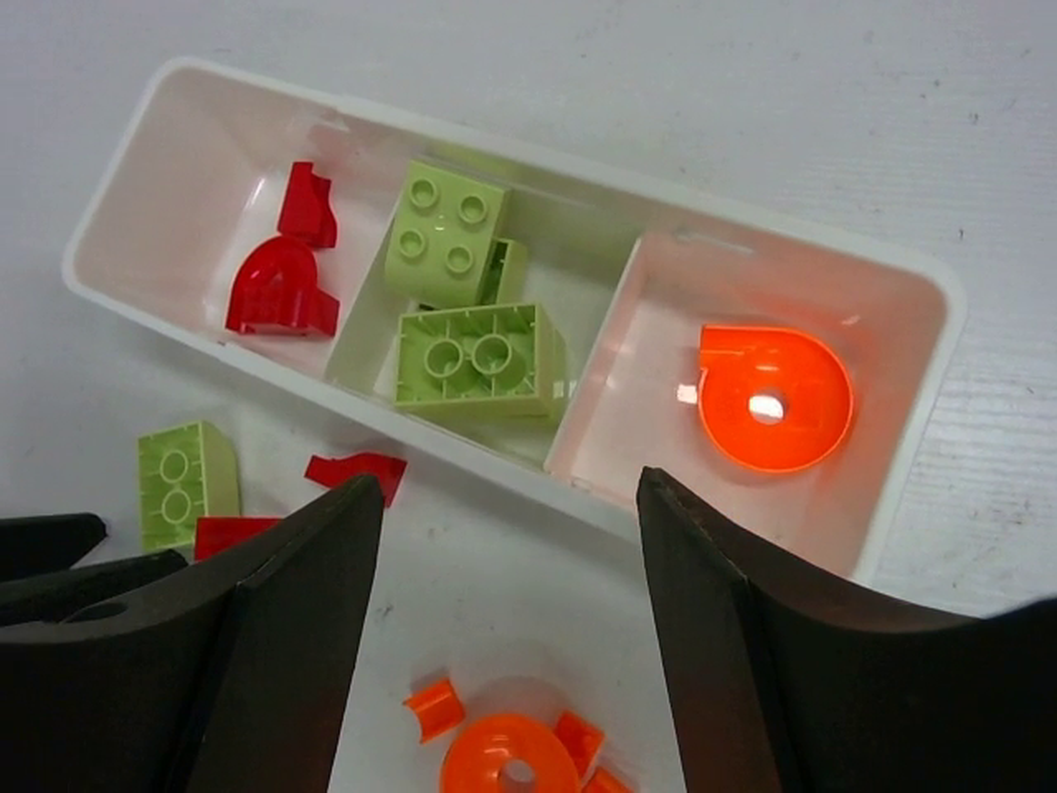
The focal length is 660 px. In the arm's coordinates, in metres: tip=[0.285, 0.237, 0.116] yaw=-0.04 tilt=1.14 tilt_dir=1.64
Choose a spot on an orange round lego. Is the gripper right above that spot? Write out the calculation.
Orange round lego: at (777, 397)
Going straight down, the gripper lands at: (540, 499)
Error right in the image ~ 0.071 m
Error up in the image ~ 0.035 m
Image right, in the arm's axes = (cos(yaw), sin(yaw)) = (cos(-0.04), sin(-0.04)) = (0.999, -0.040)
Image up, in the arm's axes = (-sin(yaw), cos(yaw)) = (0.040, 0.999)
Move = error right * image right + error up * image up = 0.071 * (0.999, -0.040) + 0.035 * (0.040, 0.999) = (0.072, 0.032) m
Goal = tip + move = (0.285, 0.237) + (0.072, 0.032) = (0.357, 0.269) m
Distance to move = sqrt(0.072**2 + 0.032**2) = 0.079 m
Lined up (within 0.02 m)? 0.079 >= 0.02, so no
